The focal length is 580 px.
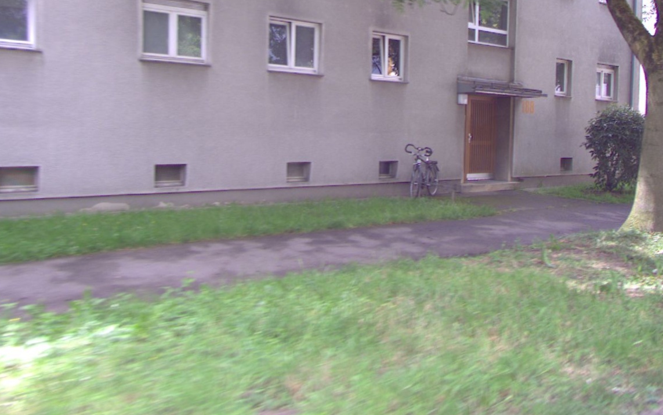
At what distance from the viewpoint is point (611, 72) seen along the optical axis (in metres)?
17.2

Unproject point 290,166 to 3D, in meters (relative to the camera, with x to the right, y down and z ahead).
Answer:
(-0.79, -0.77, 11.30)

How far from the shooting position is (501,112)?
48.4 ft

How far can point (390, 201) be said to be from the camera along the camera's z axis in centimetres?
1062

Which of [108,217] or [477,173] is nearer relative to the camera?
[108,217]

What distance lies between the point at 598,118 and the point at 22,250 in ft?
44.0

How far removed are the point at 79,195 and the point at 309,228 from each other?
148 inches

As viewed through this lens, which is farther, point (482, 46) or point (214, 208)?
point (482, 46)

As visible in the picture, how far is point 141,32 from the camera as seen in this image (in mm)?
9229

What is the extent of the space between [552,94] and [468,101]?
277 cm

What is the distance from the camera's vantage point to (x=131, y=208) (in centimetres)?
901

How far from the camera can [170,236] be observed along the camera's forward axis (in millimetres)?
7232

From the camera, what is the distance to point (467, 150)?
1435cm

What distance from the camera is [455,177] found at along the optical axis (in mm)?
13563

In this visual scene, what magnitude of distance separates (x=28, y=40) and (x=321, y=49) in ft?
16.7

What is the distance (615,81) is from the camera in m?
17.1

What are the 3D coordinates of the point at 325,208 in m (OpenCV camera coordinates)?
(-0.09, 0.00, 9.66)

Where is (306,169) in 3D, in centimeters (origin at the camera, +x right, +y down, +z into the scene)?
(-49, -74, 1150)

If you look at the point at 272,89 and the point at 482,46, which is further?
the point at 482,46

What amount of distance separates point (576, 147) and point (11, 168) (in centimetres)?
1385

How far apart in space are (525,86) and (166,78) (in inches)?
339

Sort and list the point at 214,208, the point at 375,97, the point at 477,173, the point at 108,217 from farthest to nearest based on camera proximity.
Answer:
the point at 477,173 → the point at 375,97 → the point at 214,208 → the point at 108,217

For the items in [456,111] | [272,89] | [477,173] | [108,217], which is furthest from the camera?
[477,173]
